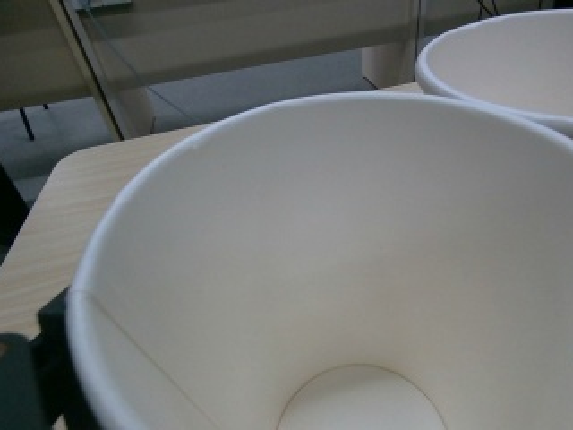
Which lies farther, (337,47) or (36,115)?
(36,115)

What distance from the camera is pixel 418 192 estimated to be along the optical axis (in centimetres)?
10.4

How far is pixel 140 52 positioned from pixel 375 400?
5.063 ft

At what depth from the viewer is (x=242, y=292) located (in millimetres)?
111

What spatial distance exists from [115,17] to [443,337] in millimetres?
1556

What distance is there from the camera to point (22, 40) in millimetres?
1368

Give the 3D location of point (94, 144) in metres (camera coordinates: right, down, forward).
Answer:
(-0.900, -0.332, 1.891)

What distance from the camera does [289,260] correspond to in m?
0.12

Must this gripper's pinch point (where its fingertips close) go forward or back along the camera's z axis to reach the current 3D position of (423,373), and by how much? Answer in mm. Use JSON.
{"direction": "forward", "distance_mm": 26}

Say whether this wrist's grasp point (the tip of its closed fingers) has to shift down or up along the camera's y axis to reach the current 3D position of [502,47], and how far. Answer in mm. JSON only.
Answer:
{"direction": "up", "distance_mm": 66}

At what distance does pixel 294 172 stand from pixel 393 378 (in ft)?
0.32

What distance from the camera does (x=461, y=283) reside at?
0.351 feet

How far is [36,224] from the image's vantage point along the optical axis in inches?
10.67

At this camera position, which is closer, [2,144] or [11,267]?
[11,267]

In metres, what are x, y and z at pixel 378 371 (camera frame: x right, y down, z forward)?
(0.038, 0.064, 0.155)

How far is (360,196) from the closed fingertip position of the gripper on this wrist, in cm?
1.4

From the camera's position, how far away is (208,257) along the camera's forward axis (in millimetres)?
99

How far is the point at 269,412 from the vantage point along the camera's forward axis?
137mm

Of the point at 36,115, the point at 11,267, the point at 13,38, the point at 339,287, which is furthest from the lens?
the point at 36,115

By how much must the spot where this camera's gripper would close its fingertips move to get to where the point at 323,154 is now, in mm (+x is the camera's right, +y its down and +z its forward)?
(-8, -24, -6)

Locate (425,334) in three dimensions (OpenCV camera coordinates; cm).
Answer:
(4.8, 4.1, 13.0)

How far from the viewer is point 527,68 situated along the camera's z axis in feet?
0.45

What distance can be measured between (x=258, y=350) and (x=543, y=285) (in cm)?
8.3

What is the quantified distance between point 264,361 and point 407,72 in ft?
5.61

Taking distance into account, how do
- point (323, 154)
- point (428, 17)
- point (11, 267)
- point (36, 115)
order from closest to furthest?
point (323, 154), point (11, 267), point (428, 17), point (36, 115)

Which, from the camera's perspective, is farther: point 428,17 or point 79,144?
point 79,144

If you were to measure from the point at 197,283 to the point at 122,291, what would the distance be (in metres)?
0.02
